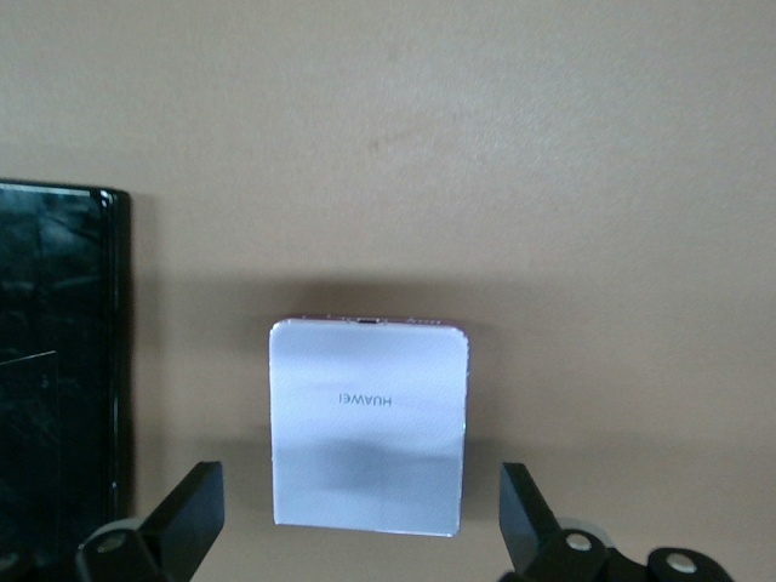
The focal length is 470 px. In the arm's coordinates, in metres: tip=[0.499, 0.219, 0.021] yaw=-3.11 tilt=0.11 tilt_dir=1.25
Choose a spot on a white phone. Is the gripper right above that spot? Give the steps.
White phone: pixel (366, 424)
Spot straight below the gripper: (365, 453)
Error right in the picture ≈ 0.000 m
Error up in the picture ≈ 0.011 m
Picture right, in the arm's axes = (cos(yaw), sin(yaw)) = (cos(-3.11), sin(-3.11)) = (-1.000, -0.032)
Picture up, in the arm's axes = (-sin(yaw), cos(yaw)) = (0.032, -1.000)
Move = error right · picture right + error up · picture up = 0.000 · (-1.000, -0.032) + 0.011 · (0.032, -1.000) = (0.000, -0.011) m
New position = tip + move = (0.499, 0.219) + (0.000, -0.011) = (0.499, 0.208) m
Distance to move = √(0.000² + (-0.011)²) = 0.011 m
Lined up (within 0.02 m)? 0.011 < 0.02, so yes
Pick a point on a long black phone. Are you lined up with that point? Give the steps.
Long black phone: pixel (55, 364)
Spot straight below the gripper: (365, 453)
Error right in the picture ≈ -0.119 m
Error up in the picture ≈ 0.036 m
Picture right, in the arm's axes = (cos(yaw), sin(yaw)) = (cos(-3.11), sin(-3.11)) = (-1.000, -0.032)
Picture up, in the arm's axes = (-sin(yaw), cos(yaw)) = (0.032, -1.000)
Move = error right · picture right + error up · picture up = -0.119 · (-1.000, -0.032) + 0.036 · (0.032, -1.000) = (0.120, -0.032) m
New position = tip + move = (0.499, 0.219) + (0.120, -0.032) = (0.619, 0.187) m
Distance to move = √(0.120² + (-0.032)²) = 0.124 m
Lined up (within 0.02 m)? 0.124 ≥ 0.02, so no
